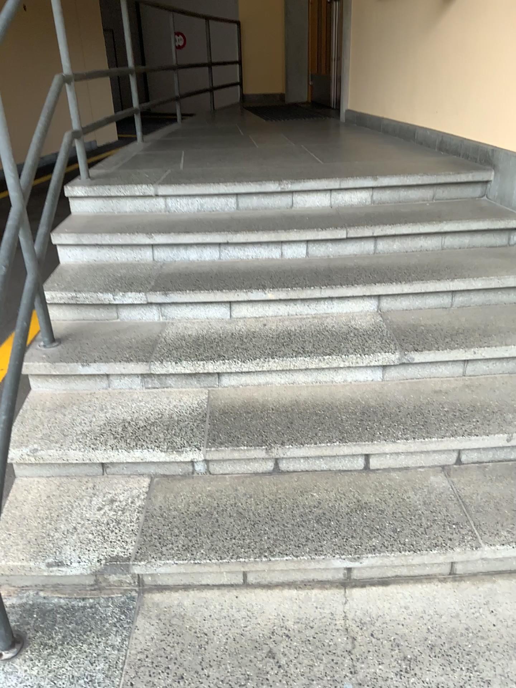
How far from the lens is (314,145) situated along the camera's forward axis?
12.0 feet

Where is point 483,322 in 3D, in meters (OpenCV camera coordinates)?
(0.88, -0.05, 2.21)

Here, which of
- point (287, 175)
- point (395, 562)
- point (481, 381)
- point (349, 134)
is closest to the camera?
point (395, 562)

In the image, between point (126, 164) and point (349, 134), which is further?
point (349, 134)

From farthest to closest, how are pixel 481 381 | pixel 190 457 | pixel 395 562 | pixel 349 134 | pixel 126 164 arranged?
1. pixel 349 134
2. pixel 126 164
3. pixel 481 381
4. pixel 190 457
5. pixel 395 562

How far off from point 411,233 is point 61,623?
6.67ft

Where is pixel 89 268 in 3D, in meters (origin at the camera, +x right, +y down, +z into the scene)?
(-0.73, -0.29, 2.46)

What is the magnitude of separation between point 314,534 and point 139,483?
600 mm

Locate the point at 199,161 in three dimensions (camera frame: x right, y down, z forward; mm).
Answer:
(-330, -996, 3242)

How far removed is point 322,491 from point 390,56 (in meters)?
3.22

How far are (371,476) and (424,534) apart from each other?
287 mm

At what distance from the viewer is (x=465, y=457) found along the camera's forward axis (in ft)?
6.26

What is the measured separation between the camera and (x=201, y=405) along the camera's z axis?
2.01m

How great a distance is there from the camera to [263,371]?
2113 mm

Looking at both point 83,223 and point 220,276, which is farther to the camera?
point 83,223

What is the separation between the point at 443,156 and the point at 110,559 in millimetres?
2688

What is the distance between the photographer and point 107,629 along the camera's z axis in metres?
1.56

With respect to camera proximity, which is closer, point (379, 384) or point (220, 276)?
point (379, 384)

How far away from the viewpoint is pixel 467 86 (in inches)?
114

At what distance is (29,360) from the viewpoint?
2111 millimetres

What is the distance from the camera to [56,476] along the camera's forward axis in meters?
1.90

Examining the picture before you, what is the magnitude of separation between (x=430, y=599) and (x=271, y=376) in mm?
896

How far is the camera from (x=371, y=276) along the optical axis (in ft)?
7.87
